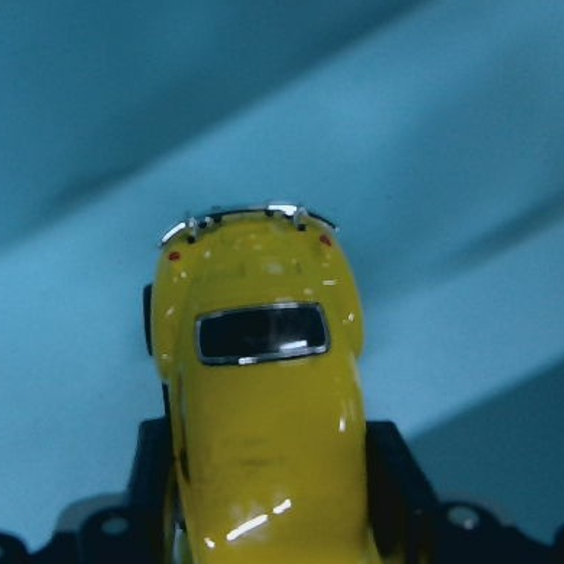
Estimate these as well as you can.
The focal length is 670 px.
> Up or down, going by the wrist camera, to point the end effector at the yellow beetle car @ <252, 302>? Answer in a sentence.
I'd say up.
